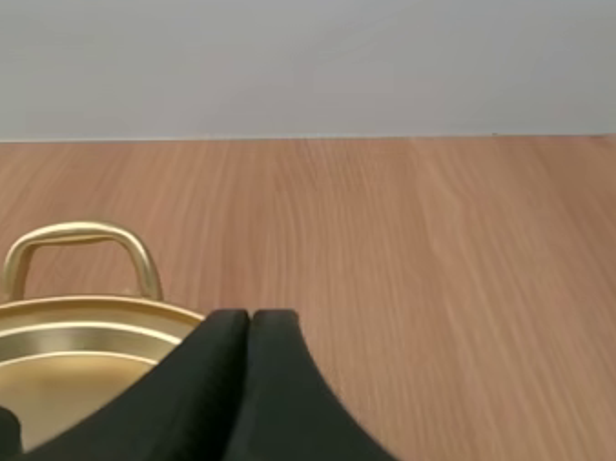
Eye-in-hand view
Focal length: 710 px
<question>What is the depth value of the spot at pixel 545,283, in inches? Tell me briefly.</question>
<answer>The depth of the spot at pixel 545,283 is 14.1 in.</answer>
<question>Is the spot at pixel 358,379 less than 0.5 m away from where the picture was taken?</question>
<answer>yes</answer>
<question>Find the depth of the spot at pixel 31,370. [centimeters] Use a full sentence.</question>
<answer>From where the picture was taken, the spot at pixel 31,370 is about 23.5 cm away.</answer>
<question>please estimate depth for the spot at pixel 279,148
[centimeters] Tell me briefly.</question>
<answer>The depth of the spot at pixel 279,148 is 48.4 cm.</answer>
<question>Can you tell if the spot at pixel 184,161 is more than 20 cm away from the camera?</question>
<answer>yes</answer>
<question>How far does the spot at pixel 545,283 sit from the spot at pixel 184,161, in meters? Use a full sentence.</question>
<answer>A straight line from the spot at pixel 184,161 to the spot at pixel 545,283 would be 0.242 m long.</answer>
